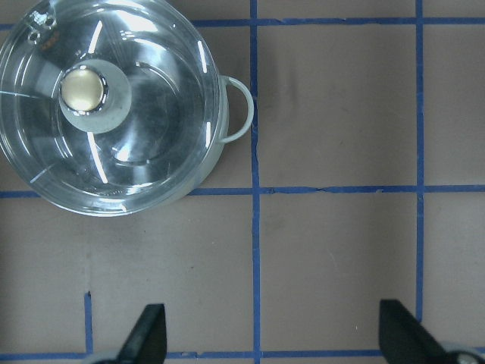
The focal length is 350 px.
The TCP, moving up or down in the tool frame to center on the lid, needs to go 0.126m up.
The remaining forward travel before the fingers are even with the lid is 0.171m.
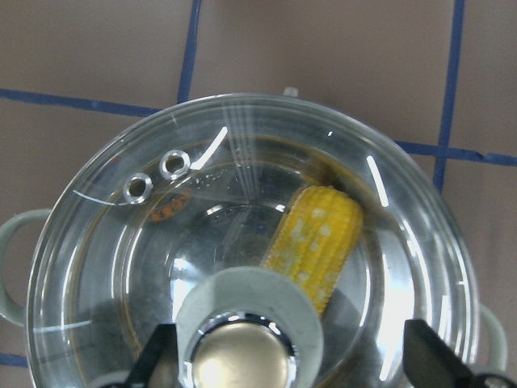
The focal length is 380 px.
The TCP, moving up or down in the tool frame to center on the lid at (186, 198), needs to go 0.041m up.
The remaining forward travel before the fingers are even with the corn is 0.086m.
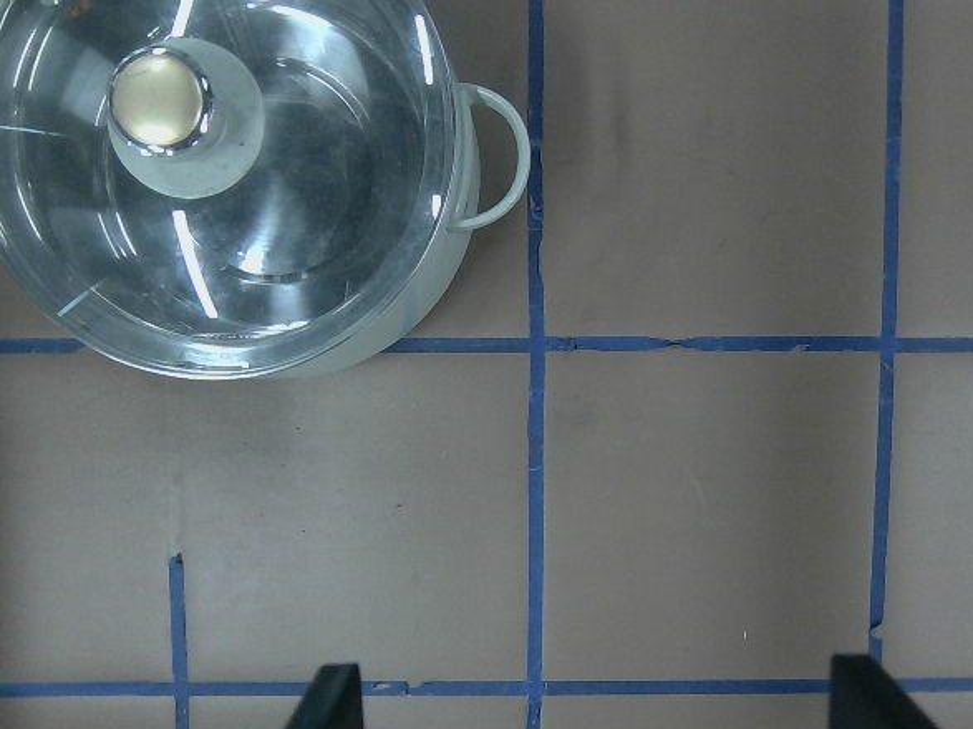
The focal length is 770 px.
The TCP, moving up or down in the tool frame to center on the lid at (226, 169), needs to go 0.136m up.
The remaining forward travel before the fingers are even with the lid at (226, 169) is 0.189m.
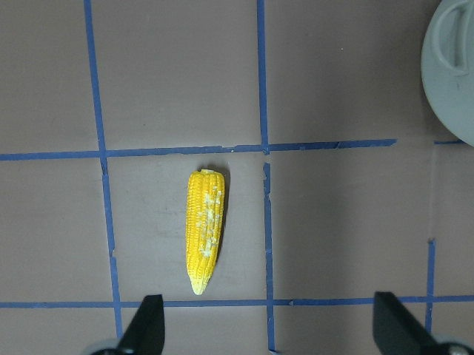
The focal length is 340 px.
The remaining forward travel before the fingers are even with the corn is 0.298m.
